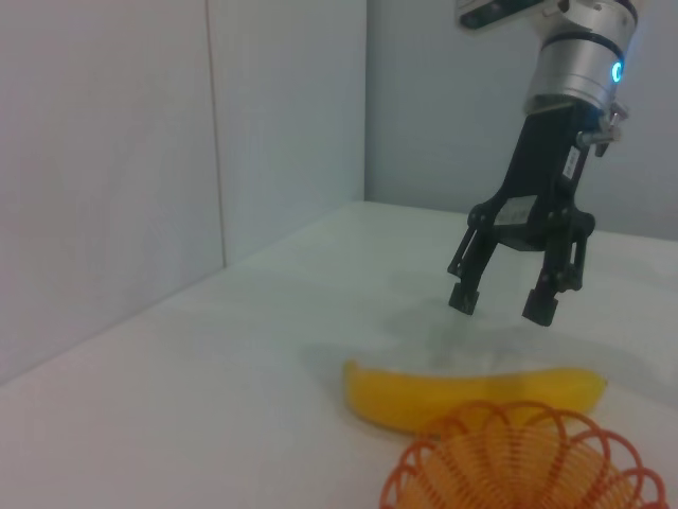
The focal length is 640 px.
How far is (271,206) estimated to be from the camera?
778 millimetres

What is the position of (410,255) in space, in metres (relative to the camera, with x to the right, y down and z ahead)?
(0.093, -0.003, 0.766)

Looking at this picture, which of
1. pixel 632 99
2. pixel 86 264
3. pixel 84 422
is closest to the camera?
pixel 84 422

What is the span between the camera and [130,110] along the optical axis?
0.55m

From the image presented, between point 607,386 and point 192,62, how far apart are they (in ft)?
1.49

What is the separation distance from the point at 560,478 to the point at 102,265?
397 millimetres

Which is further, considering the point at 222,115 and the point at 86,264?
the point at 222,115

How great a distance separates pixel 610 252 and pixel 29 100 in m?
0.63

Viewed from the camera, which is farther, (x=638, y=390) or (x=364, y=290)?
(x=364, y=290)

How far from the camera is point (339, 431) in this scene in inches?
17.24

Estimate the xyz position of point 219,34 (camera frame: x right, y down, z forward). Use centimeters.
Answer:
(-10.9, -21.8, 63.4)

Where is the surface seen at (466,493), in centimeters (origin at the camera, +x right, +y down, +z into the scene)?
(7.4, 13.0, 35.7)

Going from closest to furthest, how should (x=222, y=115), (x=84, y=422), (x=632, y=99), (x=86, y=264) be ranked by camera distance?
(x=84, y=422), (x=86, y=264), (x=222, y=115), (x=632, y=99)

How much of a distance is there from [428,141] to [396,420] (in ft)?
1.91

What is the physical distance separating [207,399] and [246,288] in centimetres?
20.9

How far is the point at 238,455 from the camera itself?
1.357 ft

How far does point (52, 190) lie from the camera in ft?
1.64

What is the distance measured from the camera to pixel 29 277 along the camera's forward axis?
0.50 metres

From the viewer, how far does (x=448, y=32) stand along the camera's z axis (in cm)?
87.8

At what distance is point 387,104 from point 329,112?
0.12 metres

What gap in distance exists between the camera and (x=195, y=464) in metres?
0.41

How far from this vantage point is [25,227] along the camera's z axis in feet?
1.59

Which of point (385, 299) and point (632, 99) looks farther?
point (632, 99)
